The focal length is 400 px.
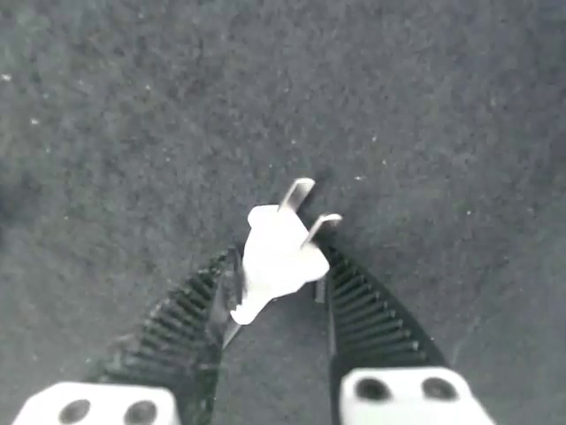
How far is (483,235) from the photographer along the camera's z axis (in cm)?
12.3

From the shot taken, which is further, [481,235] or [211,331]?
[481,235]

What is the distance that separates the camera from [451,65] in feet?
0.328

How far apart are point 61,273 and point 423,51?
0.393 feet

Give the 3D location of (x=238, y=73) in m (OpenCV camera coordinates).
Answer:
(-0.010, -0.033, 0.099)

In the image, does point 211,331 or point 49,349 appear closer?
point 211,331

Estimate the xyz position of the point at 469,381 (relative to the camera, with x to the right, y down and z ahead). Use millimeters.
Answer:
(71, 65, 150)

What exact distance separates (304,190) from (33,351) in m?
0.108

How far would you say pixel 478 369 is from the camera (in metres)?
0.147

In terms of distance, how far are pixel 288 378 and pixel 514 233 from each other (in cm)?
8.9

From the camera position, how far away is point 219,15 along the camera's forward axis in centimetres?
9.4

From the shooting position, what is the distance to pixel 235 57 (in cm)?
9.8

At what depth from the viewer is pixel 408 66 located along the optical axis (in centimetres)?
10.0

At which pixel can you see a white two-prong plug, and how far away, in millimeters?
[270,243], 113 millimeters

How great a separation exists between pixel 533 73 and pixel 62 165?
12.5cm

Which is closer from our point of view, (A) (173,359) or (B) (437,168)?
(A) (173,359)

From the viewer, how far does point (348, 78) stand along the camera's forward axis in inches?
3.96

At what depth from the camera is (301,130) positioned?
0.106 m
